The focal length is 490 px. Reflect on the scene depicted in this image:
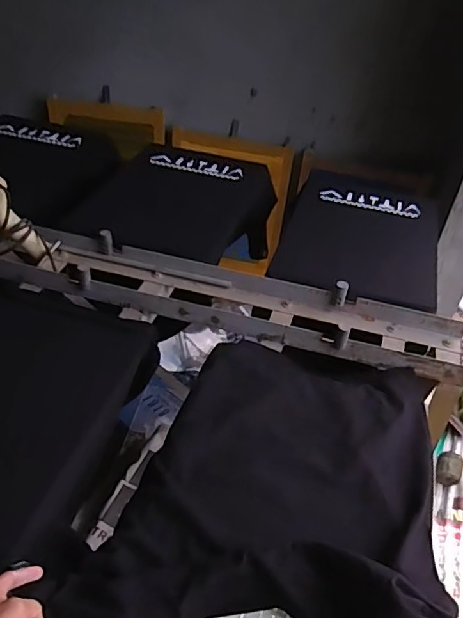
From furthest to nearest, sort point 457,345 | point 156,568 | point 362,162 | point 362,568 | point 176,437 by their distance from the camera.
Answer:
point 362,162
point 457,345
point 176,437
point 156,568
point 362,568

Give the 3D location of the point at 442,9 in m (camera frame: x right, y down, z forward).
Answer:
(0.808, -1.096, 2.159)

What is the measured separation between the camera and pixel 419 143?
2378 mm

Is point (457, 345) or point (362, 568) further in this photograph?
point (457, 345)

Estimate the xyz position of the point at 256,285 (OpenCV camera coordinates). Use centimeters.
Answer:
(6.0, -4.1, 120.3)

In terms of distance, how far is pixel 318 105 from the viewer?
2407 mm

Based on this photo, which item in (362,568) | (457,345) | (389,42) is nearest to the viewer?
(362,568)

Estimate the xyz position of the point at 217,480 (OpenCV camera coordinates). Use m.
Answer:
(-0.022, 0.270, 0.729)

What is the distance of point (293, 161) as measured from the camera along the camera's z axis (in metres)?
2.502

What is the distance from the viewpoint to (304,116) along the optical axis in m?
2.440

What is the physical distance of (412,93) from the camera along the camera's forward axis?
2.300 meters

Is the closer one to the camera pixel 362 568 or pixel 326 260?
pixel 362 568

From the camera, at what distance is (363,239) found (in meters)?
1.446

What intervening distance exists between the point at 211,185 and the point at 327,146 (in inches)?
33.25

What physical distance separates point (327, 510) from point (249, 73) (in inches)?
86.27

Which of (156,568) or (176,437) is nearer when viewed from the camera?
(156,568)

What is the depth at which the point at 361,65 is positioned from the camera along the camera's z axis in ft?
7.534

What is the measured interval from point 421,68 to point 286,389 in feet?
6.079

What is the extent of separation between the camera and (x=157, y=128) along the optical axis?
265.1cm

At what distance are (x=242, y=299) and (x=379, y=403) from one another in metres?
0.432

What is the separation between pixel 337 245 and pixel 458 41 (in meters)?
1.286

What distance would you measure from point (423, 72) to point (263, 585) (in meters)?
2.244

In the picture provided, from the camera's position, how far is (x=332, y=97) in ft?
7.788
